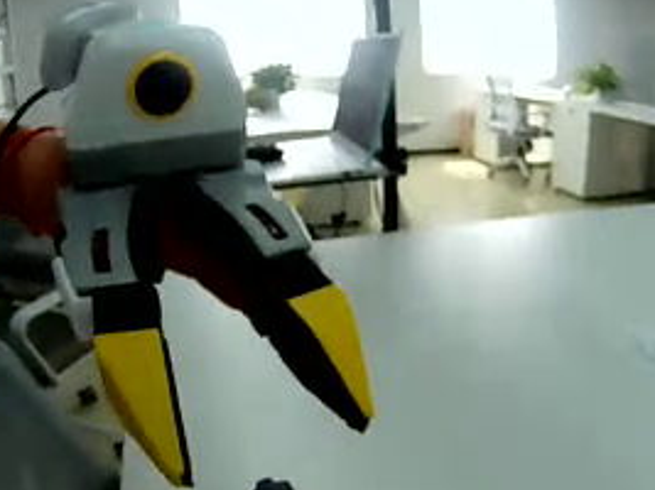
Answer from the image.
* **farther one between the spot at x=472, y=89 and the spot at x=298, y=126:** The spot at x=472, y=89
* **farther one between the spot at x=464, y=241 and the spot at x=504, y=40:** The spot at x=504, y=40
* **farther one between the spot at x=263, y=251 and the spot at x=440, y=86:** The spot at x=440, y=86
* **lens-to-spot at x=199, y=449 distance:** 0.41 m
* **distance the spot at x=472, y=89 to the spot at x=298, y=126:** 3.07 m
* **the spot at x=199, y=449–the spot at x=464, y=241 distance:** 0.61 m
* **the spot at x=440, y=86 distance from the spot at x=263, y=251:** 5.05 m
